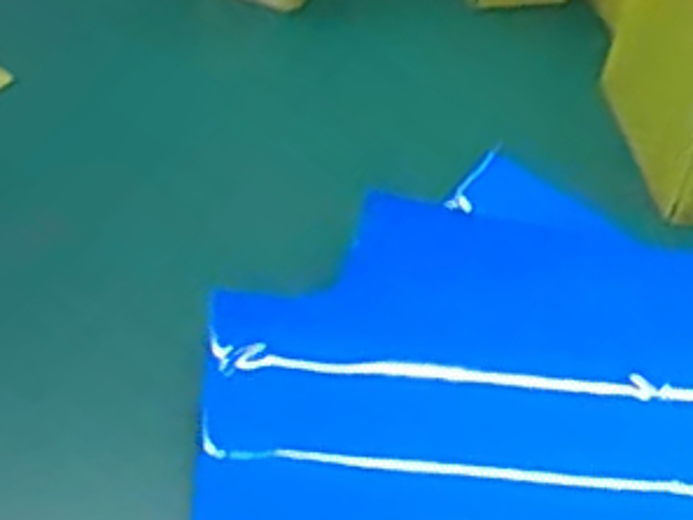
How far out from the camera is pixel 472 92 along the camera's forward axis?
94.6cm

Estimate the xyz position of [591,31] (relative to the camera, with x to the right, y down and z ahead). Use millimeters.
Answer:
(166, -155, 940)

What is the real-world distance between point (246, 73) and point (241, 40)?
0.022 metres

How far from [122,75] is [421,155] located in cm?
21.6

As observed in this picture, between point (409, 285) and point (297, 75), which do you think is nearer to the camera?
point (409, 285)

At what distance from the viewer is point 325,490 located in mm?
548

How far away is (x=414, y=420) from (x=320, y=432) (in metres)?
0.041

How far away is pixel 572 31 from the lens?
0.938m

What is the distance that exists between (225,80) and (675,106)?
30.0 cm

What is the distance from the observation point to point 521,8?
93.5 cm

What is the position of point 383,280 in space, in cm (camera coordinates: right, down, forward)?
(1.8, 1.0, 67.8)

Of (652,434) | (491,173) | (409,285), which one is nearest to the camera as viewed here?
(652,434)

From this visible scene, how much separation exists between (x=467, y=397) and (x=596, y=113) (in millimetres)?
389

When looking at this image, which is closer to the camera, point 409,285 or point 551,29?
point 409,285

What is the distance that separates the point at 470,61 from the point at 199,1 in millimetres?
192

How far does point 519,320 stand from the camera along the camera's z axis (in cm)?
68.2

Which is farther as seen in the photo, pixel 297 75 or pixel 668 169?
pixel 297 75

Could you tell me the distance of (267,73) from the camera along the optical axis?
2.991ft

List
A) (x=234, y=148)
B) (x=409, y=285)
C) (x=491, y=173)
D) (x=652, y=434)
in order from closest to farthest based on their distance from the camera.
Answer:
(x=652, y=434)
(x=409, y=285)
(x=491, y=173)
(x=234, y=148)

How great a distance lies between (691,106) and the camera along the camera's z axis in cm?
73.4

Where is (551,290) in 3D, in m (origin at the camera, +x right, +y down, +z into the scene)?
(0.103, 0.015, 0.700)

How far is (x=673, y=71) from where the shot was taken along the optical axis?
764 millimetres

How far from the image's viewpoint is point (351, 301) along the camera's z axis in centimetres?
66.1
